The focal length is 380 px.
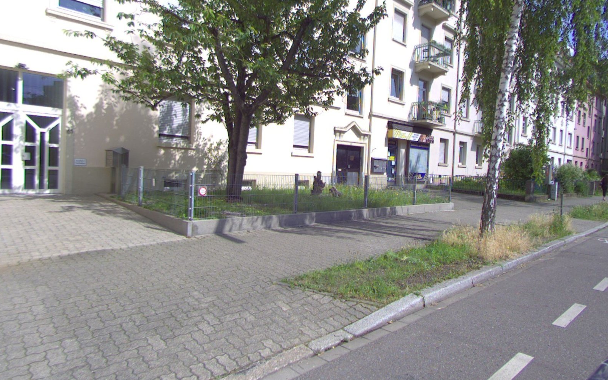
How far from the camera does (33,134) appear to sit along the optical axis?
400 inches

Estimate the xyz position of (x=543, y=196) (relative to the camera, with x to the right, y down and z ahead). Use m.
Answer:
(12.93, 0.34, 20.30)

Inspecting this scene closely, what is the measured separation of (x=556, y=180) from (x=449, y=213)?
1609cm

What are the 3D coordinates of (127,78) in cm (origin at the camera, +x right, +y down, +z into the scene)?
(-442, -270, 947)

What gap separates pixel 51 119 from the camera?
411 inches

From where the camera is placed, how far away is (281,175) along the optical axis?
1567cm

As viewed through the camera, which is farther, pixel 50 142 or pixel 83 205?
pixel 50 142

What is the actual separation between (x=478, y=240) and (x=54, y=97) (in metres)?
11.2

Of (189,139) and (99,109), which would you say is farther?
(189,139)

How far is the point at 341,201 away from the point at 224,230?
438 cm

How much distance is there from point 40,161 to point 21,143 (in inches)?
26.9

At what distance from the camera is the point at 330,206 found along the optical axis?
9.45 m

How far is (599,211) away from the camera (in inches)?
567

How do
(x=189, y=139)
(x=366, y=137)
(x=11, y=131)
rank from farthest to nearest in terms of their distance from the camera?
(x=366, y=137) > (x=189, y=139) > (x=11, y=131)

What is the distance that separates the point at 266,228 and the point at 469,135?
924 inches

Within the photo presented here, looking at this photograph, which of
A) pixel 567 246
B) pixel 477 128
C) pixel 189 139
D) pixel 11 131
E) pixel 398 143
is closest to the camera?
pixel 567 246

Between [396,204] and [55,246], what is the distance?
8.65 m

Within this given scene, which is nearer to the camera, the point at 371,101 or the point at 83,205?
the point at 83,205

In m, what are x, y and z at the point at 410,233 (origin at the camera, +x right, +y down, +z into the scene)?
(2.31, 0.91, 8.26)

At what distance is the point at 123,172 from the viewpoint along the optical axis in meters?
9.54

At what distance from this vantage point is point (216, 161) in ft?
44.8

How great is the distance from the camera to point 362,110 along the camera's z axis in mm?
19118

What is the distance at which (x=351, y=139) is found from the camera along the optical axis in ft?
61.0
